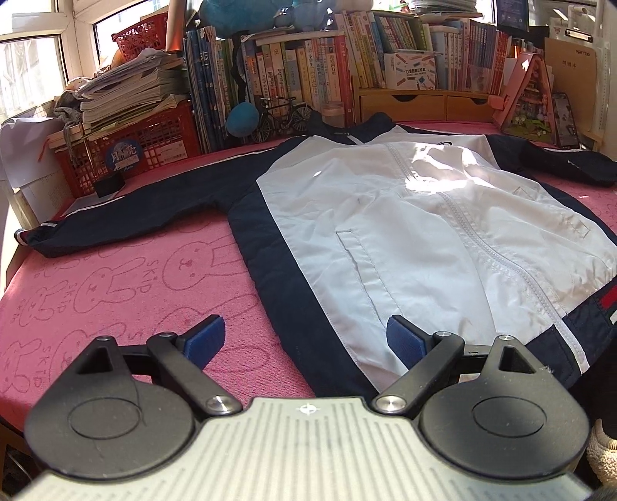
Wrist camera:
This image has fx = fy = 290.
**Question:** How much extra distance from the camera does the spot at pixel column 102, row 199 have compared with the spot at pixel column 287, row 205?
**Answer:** 165 millimeters

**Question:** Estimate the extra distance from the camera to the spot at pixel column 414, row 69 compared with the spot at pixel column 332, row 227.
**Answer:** 272 millimeters

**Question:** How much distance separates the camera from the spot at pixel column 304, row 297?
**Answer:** 208 millimeters

